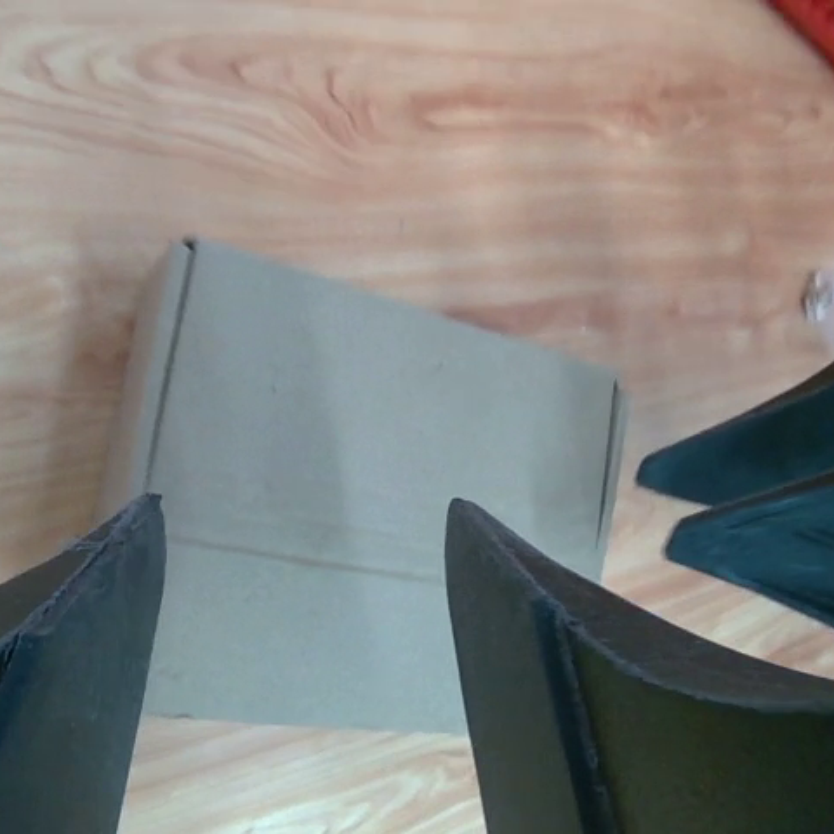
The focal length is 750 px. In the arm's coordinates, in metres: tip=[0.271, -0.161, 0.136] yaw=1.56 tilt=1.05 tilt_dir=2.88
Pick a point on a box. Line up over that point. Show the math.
Box: at (330, 409)
Going straight down, the gripper lands at: (199, 509)
Offset right in the picture ≈ 0.042 m
Offset up in the picture ≈ 0.031 m
Picture right, in the arm's axes = (cos(yaw), sin(yaw)) = (cos(1.56), sin(1.56)) = (0.011, 1.000)
Picture up, in the arm's axes = (-sin(yaw), cos(yaw)) = (-1.000, 0.011)
Move = offset right * picture right + offset up * picture up = 0.042 * (0.011, 1.000) + 0.031 * (-1.000, 0.011) = (-0.031, 0.042) m
Target = tip + move = (0.271, -0.161) + (-0.031, 0.042) = (0.240, -0.119) m
Length of the move = sqrt((-0.031)^2 + 0.042^2) = 0.052 m
Lined up before the move (within 0.02 m)? 0.052 >= 0.02, so no
